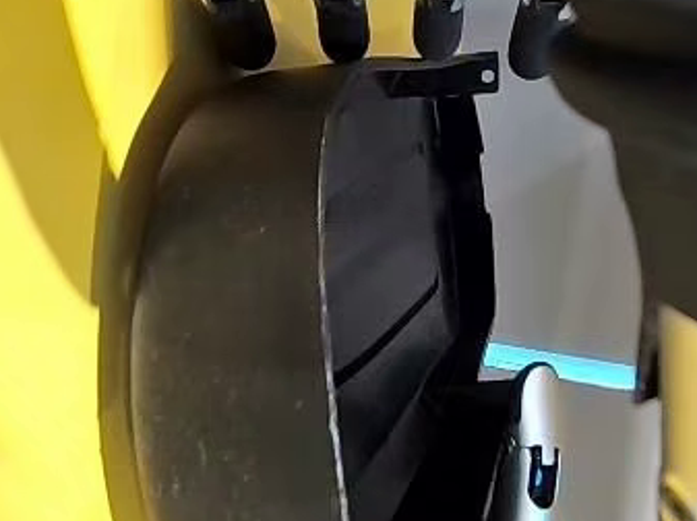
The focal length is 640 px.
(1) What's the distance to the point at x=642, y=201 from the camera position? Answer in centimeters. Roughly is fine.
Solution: 5 centimeters
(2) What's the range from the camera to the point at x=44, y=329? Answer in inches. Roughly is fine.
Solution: 4 inches
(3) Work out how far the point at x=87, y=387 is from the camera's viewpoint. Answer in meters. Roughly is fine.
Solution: 0.12 meters
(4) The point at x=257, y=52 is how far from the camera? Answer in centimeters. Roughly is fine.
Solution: 16 centimeters
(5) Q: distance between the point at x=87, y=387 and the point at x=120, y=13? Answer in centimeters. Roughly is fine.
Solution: 7 centimeters
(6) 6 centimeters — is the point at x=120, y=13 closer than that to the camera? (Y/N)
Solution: N
